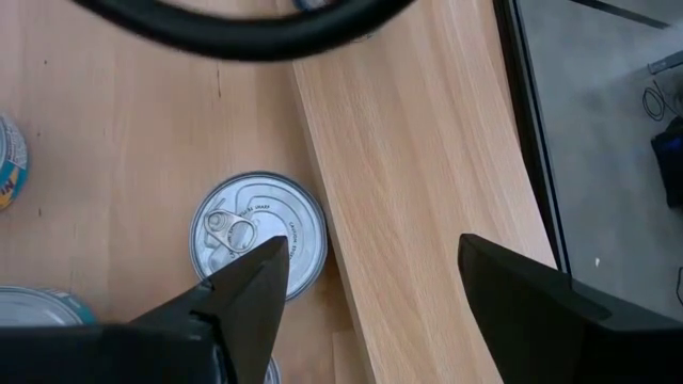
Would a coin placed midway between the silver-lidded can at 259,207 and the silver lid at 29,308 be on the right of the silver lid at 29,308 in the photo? Yes
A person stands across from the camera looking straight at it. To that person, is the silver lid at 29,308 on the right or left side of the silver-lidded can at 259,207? Right
